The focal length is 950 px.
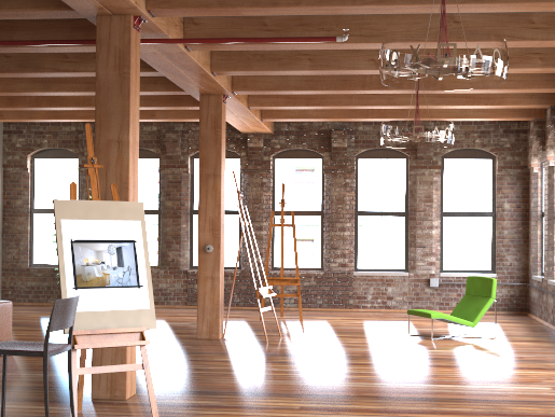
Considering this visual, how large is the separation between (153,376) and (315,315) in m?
7.08

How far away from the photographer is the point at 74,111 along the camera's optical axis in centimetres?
1526

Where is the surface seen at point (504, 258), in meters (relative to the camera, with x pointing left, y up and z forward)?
(-3.90, -0.85, 16.35)

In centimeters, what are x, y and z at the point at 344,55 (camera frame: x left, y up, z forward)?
(-73, 167, 1041)

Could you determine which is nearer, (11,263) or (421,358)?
(421,358)

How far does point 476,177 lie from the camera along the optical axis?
16.6m

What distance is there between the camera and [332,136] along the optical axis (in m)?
16.5

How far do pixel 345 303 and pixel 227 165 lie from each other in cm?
322

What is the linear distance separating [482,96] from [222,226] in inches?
160

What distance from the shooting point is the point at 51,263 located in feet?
57.0

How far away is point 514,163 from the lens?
16.3 meters

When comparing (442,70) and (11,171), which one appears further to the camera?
(11,171)

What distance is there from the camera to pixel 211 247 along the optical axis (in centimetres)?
1196

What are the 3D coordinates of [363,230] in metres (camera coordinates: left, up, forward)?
(-1.51, -0.38, 16.77)

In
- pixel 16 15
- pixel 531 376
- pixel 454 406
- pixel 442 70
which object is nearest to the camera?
pixel 442 70

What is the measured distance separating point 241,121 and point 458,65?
9.37 metres

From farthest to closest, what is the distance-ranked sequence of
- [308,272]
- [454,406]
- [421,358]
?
[308,272]
[421,358]
[454,406]

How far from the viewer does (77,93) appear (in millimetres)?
12332

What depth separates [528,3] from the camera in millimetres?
7344

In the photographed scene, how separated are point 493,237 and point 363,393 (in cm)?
908

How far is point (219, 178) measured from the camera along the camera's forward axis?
12.0 metres

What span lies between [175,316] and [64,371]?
241 inches
